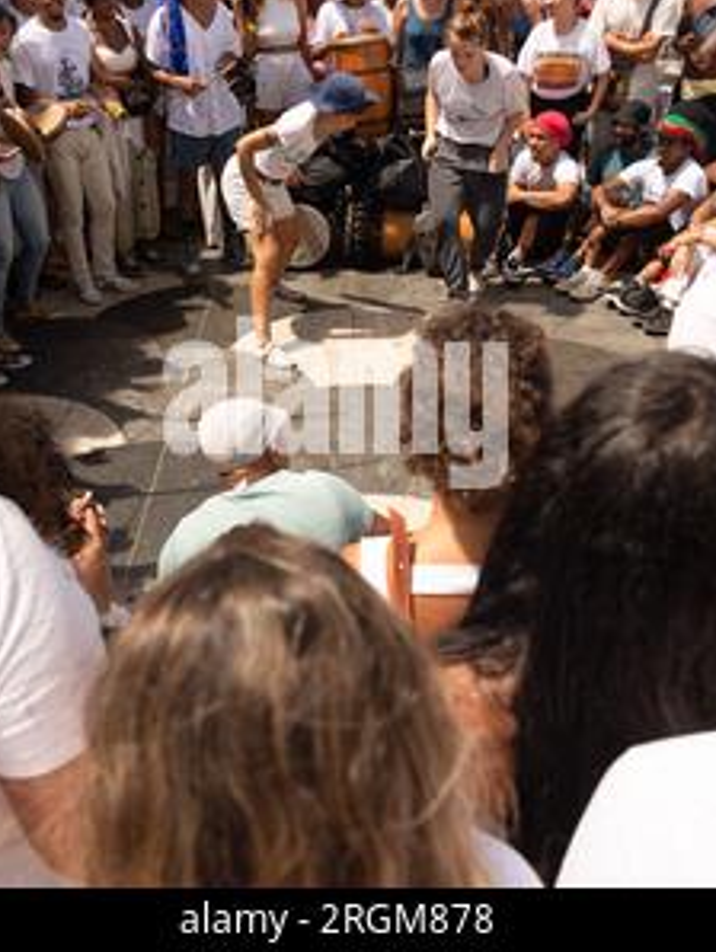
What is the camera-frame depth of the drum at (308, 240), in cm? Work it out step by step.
Edges: (310, 205), (301, 270)
Physical size parallel to the image plane ≈ 37.3 cm
Size in the image = √((310 - 301)² + (270 - 205)²) = 66 px
Focal length ≈ 1210 px
Distance = focal length · physical size / size in the image = 1210 · 37.3 / 66 = 683.8 cm
